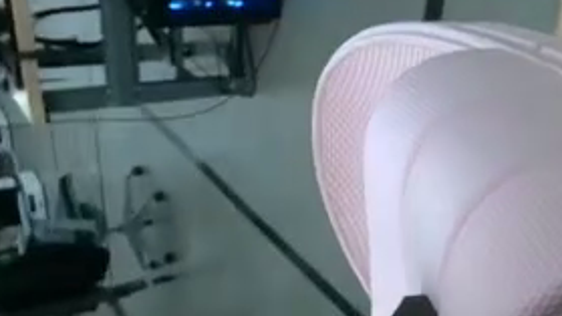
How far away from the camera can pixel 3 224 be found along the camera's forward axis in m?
5.208

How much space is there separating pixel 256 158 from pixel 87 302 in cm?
139.7

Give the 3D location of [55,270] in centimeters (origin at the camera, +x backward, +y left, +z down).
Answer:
(-355.9, 113.8, 59.1)

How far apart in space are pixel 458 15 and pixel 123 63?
4.442 feet

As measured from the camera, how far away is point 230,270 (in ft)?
10.619

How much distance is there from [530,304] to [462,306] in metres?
0.011

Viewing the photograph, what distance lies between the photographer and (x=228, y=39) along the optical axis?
108.80 inches

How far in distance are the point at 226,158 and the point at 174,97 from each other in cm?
46.2

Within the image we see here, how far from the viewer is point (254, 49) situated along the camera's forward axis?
2.700 metres

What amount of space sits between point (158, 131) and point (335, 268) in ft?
5.641

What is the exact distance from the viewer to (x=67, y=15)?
120.57 inches

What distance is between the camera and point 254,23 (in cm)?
251.8

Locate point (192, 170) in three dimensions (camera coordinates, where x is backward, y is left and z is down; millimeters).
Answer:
(-3455, 432, 69)

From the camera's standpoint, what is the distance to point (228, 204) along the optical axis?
311.5cm

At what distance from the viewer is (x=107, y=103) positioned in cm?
260.7

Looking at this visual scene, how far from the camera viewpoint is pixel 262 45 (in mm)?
2642

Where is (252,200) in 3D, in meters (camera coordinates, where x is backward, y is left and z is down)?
(-2.928, 0.111, 0.191)
